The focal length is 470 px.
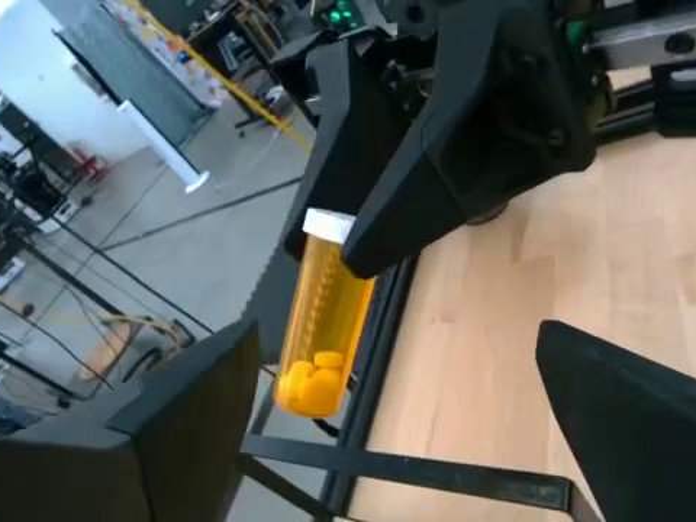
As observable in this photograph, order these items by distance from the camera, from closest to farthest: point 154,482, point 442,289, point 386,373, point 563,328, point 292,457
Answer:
1. point 154,482
2. point 563,328
3. point 292,457
4. point 386,373
5. point 442,289

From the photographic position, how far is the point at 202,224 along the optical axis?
360.0 centimetres

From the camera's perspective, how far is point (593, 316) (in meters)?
0.384

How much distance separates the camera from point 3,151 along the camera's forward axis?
445.2 cm

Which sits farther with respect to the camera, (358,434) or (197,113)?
(197,113)

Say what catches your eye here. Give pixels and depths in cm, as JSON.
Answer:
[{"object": "orange medicine bottle", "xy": [321, 326], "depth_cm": 13.7}]

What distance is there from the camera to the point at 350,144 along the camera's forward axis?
0.523 feet

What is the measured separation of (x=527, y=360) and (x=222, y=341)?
0.353 m

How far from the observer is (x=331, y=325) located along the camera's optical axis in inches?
5.40

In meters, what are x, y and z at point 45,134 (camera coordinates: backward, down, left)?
(-4.587, -1.234, 2.941)

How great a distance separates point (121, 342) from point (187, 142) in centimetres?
331.7

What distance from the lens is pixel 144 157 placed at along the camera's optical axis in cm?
536.0

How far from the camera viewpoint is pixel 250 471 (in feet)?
0.946

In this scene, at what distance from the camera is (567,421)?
9.4 centimetres

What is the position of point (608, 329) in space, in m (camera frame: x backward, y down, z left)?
(-0.370, 0.055, -0.208)

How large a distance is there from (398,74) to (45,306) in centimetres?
390.6

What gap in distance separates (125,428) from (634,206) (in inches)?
19.13

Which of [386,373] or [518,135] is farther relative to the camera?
[386,373]
